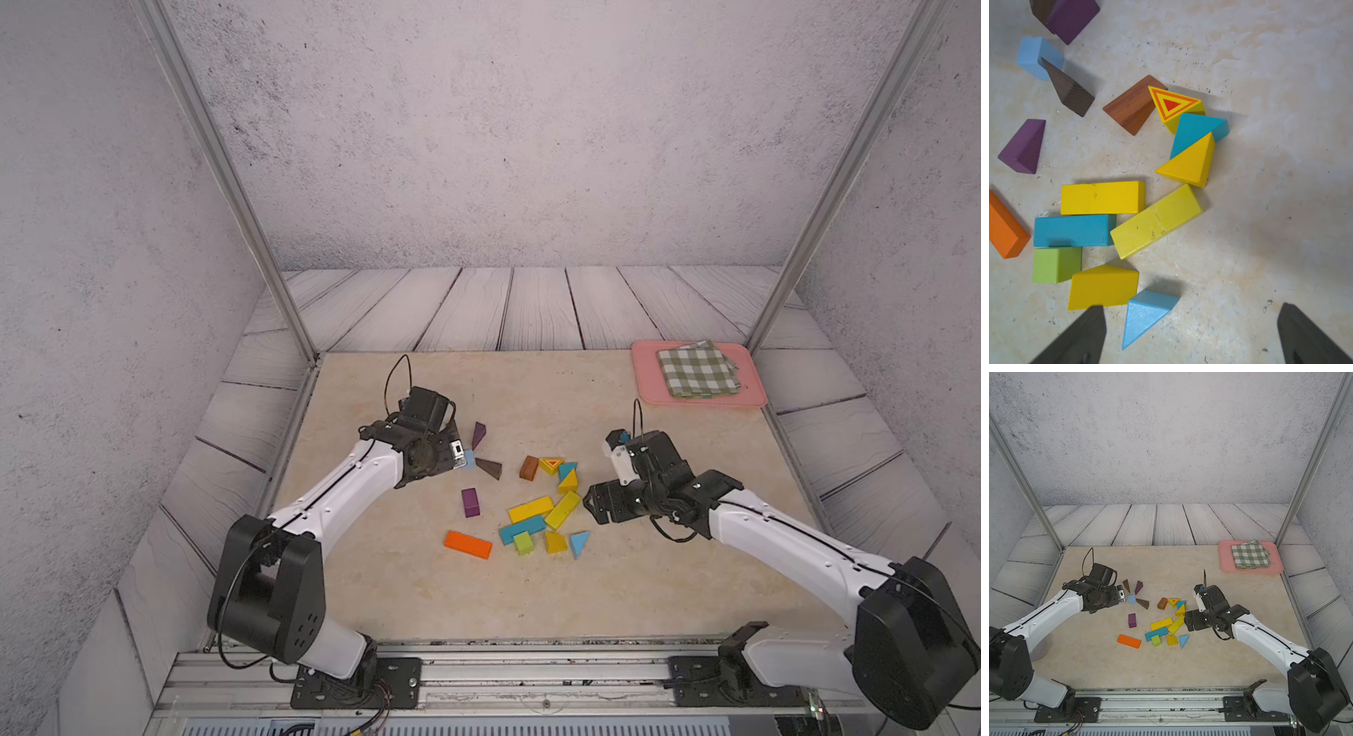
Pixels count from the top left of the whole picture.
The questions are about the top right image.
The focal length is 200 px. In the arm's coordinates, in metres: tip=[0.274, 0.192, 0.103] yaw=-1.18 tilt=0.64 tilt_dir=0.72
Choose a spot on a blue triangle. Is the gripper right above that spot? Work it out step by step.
Blue triangle: pixel (1145, 315)
Going straight down, the gripper lands at: (1218, 268)
Offset right in the image ≈ -0.056 m
Offset up in the image ≈ -0.032 m
Image right, in the arm's axes = (cos(yaw), sin(yaw)) = (cos(-1.18), sin(-1.18)) = (0.381, -0.925)
Image up, in the arm's axes = (-sin(yaw), cos(yaw)) = (0.925, 0.381)
Move = offset right × image right + offset up × image up = -0.056 × (0.381, -0.925) + (-0.032) × (0.925, 0.381) = (-0.051, 0.040) m
Target = tip + move = (0.274, 0.192) + (-0.051, 0.040) = (0.223, 0.232) m
Length of the move = √((-0.051)² + 0.040²) = 0.065 m
Lined up (within 0.02 m)? 0.065 ≥ 0.02, so no
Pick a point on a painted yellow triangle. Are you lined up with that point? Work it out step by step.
Painted yellow triangle: pixel (1174, 104)
Going straight down, the gripper lands at: (1218, 268)
Offset right in the image ≈ -0.034 m
Offset up in the image ≈ 0.134 m
Image right, in the arm's axes = (cos(yaw), sin(yaw)) = (cos(-1.18), sin(-1.18)) = (0.381, -0.925)
Image up, in the arm's axes = (-sin(yaw), cos(yaw)) = (0.925, 0.381)
Move = offset right × image right + offset up × image up = -0.034 × (0.381, -0.925) + 0.134 × (0.925, 0.381) = (0.111, 0.083) m
Target = tip + move = (0.274, 0.192) + (0.111, 0.083) = (0.385, 0.275) m
Length of the move = √(0.111² + 0.083²) = 0.139 m
Lined up (within 0.02 m)? 0.139 ≥ 0.02, so no
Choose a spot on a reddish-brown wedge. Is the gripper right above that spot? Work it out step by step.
Reddish-brown wedge: pixel (1131, 106)
Going straight down, the gripper lands at: (1218, 268)
Offset right in the image ≈ -0.083 m
Offset up in the image ≈ 0.145 m
Image right, in the arm's axes = (cos(yaw), sin(yaw)) = (cos(-1.18), sin(-1.18)) = (0.381, -0.925)
Image up, in the arm's axes = (-sin(yaw), cos(yaw)) = (0.925, 0.381)
Move = offset right × image right + offset up × image up = -0.083 × (0.381, -0.925) + 0.145 × (0.925, 0.381) = (0.103, 0.132) m
Target = tip + move = (0.274, 0.192) + (0.103, 0.132) = (0.377, 0.324) m
Length of the move = √(0.103² + 0.132²) = 0.167 m
Lined up (within 0.02 m)? 0.167 ≥ 0.02, so no
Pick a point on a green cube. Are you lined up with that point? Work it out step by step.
Green cube: pixel (1057, 265)
Going straight down, the gripper lands at: (1218, 268)
Offset right in the image ≈ -0.147 m
Offset up in the image ≈ 0.001 m
Image right, in the arm's axes = (cos(yaw), sin(yaw)) = (cos(-1.18), sin(-1.18)) = (0.381, -0.925)
Image up, in the arm's axes = (-sin(yaw), cos(yaw)) = (0.925, 0.381)
Move = offset right × image right + offset up × image up = -0.147 × (0.381, -0.925) + 0.001 × (0.925, 0.381) = (-0.055, 0.136) m
Target = tip + move = (0.274, 0.192) + (-0.055, 0.136) = (0.219, 0.328) m
Length of the move = √((-0.055)² + 0.136²) = 0.147 m
Lined up (within 0.02 m)? 0.147 ≥ 0.02, so no
